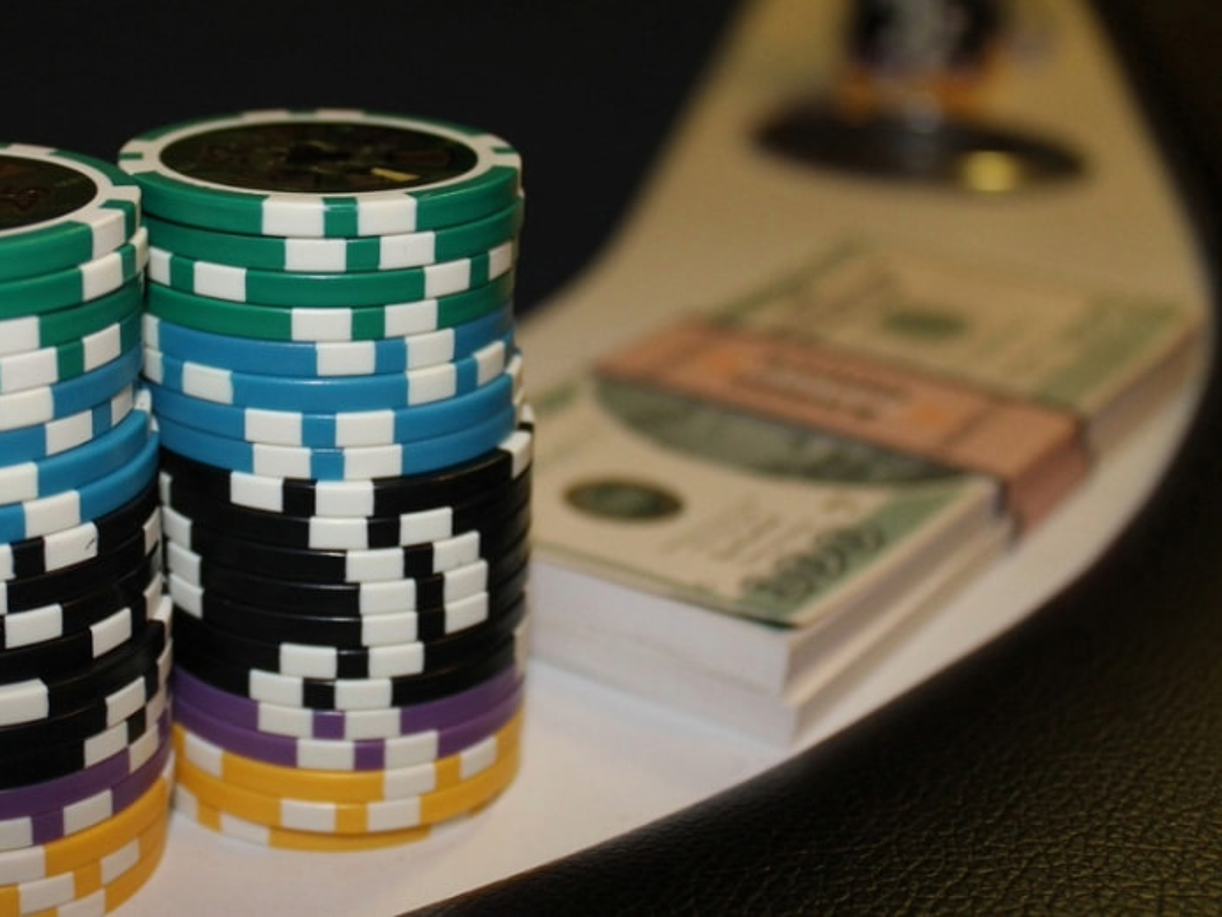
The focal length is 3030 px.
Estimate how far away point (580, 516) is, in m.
0.367
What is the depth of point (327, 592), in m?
0.307
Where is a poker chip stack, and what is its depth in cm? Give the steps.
Pixel: (336, 469)
Edges: (320, 112), (352, 848)
Apparent size = √((352 - 320)² + (848 - 112)²) = 737 px
Actual size ≈ 7.5 cm
Depth = focal length · actual size / apparent size = 3030 · 7.5 / 737 = 30.8 cm
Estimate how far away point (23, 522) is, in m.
0.284
